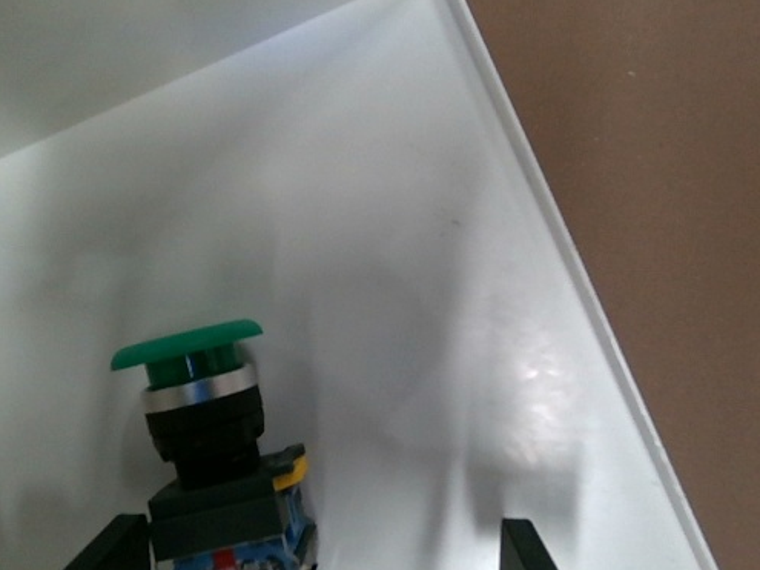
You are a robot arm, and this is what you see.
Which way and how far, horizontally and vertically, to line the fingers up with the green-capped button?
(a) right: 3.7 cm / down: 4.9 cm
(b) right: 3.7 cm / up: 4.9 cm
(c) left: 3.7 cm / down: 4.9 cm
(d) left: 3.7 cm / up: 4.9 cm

(d) left: 3.7 cm / up: 4.9 cm

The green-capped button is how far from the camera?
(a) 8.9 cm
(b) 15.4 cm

(b) 15.4 cm

